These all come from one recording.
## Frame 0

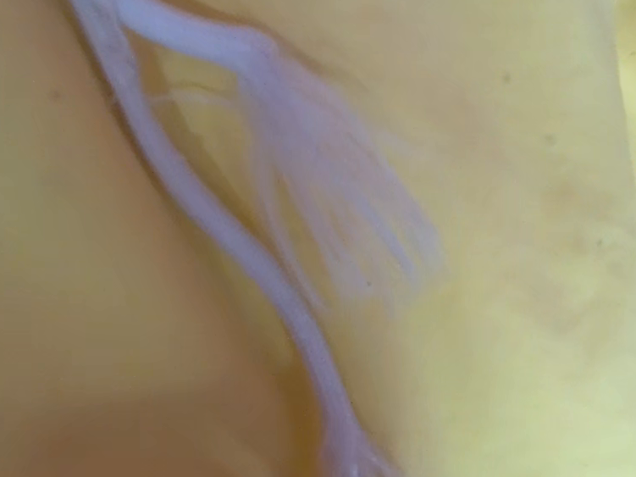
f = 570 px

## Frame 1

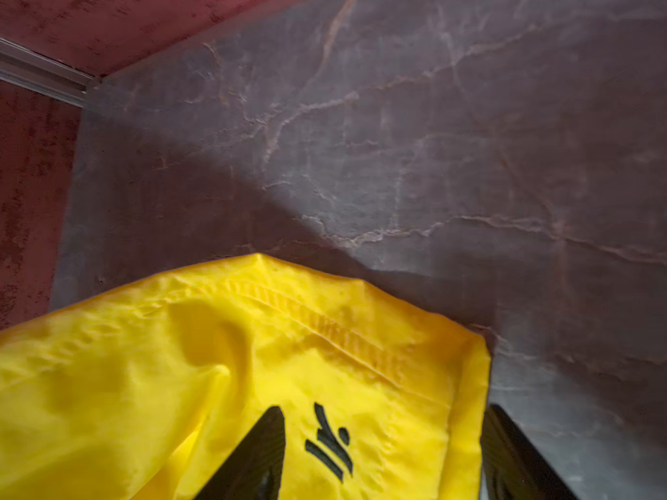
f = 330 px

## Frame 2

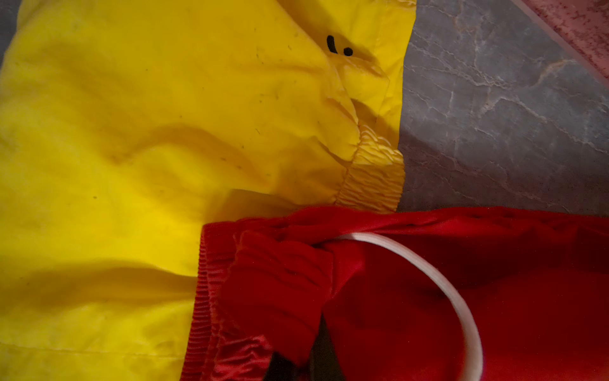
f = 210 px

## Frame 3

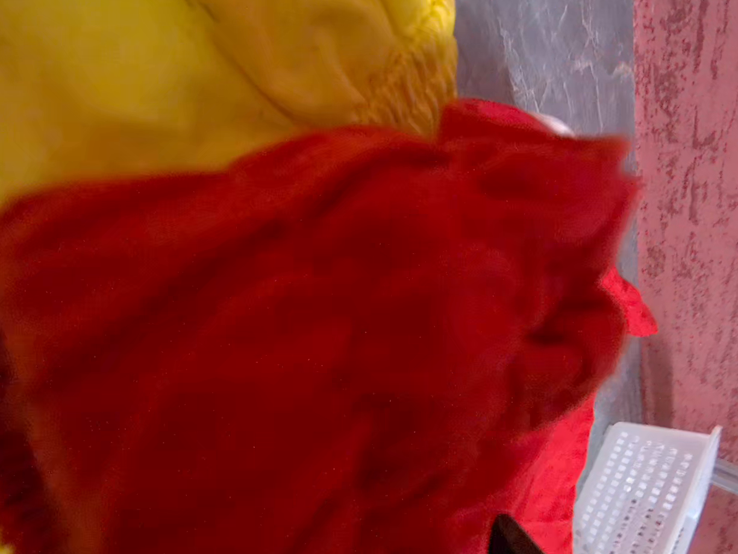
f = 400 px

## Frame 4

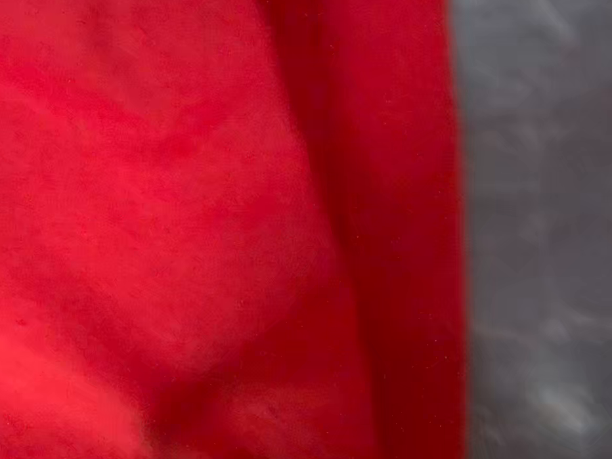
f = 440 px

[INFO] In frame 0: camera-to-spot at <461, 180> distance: 4 in
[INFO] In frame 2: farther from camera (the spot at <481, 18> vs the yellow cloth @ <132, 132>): The spot at <481, 18>
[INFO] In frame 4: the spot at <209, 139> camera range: 3 in
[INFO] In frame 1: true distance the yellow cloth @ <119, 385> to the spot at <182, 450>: 2 in
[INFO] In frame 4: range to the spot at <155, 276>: 4 in
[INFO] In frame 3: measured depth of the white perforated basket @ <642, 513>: 19 in
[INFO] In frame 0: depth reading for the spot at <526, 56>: 4 in
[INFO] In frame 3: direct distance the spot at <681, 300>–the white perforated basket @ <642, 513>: 10 in
